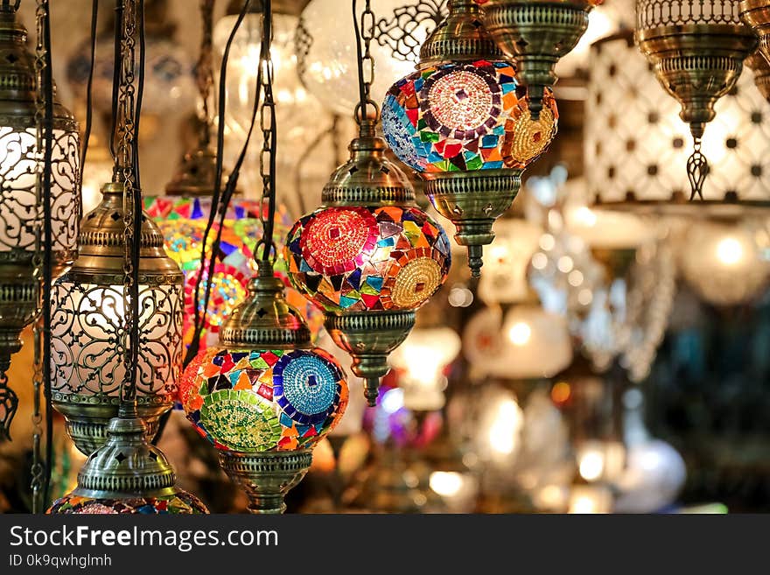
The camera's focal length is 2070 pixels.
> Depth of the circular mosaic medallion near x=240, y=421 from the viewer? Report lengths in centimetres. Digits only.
182.8
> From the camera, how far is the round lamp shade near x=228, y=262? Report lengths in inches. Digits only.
83.8
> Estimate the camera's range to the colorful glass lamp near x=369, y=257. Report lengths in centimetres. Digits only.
183.0
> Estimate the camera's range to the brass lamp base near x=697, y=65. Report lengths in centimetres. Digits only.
190.2
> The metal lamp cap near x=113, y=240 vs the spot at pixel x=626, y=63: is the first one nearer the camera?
yes
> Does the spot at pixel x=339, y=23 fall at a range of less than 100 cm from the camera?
no
